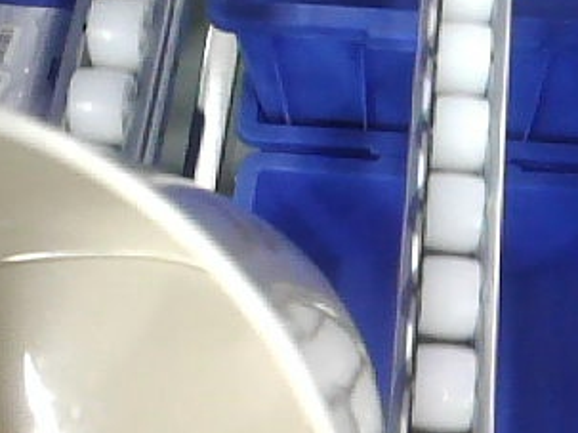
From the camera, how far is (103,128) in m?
0.400

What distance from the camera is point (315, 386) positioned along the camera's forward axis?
0.331 ft

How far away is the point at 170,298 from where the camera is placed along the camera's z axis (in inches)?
6.89

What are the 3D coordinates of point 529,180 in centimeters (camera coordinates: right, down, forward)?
(19.9, -3.1, 78.1)

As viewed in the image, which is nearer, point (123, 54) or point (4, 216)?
point (4, 216)

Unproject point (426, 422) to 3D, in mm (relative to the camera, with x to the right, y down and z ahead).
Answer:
(49, 74, 336)

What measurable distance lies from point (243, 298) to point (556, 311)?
768 mm

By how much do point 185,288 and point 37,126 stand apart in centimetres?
5.7

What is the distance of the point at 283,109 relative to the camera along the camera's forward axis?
78.0 centimetres

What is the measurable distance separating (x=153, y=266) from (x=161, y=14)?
0.887 feet

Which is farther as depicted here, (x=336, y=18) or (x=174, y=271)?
(x=336, y=18)

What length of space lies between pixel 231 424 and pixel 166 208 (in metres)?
0.076

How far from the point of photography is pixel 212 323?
17.3cm

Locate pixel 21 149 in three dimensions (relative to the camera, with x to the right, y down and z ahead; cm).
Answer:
(-3.5, -0.9, 13.4)

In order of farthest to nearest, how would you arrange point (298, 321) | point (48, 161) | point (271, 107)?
point (271, 107), point (48, 161), point (298, 321)

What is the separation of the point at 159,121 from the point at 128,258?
248 mm

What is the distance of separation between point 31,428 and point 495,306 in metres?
0.209

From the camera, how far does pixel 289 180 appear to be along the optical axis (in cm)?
81.6

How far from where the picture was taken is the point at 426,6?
41.1 centimetres

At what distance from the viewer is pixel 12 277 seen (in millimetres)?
181

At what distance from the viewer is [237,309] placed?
17.2 centimetres

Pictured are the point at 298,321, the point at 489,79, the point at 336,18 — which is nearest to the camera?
the point at 298,321
